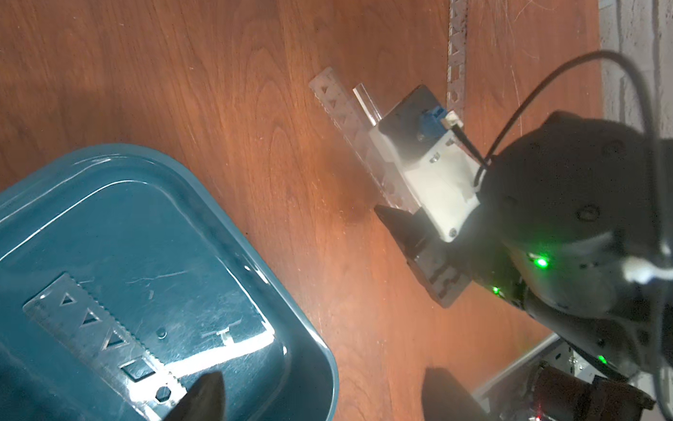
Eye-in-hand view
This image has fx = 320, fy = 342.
<question>Answer this for the image: pixel (x=633, y=409) closer to the camera than pixel (x=103, y=351)?</question>
<answer>No.</answer>
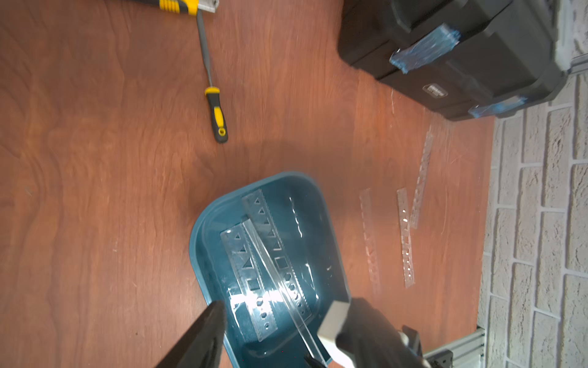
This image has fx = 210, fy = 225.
<question>Answer this for the image: pixel (x=217, y=233) closer to the camera than pixel (x=533, y=268)?</question>
<answer>Yes.</answer>
